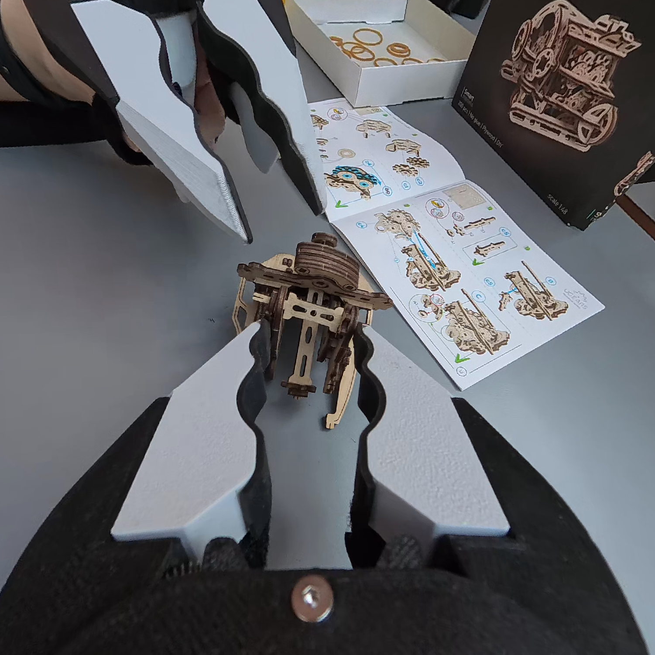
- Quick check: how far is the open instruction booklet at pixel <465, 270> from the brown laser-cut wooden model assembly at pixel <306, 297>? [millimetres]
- 151 millimeters.
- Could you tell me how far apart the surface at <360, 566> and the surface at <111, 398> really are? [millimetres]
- 148 millimeters.
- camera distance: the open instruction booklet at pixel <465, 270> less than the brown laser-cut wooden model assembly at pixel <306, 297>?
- No.
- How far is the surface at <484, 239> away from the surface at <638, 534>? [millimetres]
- 206 millimeters.
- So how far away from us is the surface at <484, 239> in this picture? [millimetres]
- 282 millimeters.
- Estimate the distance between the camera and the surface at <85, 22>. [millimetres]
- 135 millimeters.
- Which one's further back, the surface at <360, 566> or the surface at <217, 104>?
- The surface at <217, 104>.
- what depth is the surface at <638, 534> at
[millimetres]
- 175 millimeters.
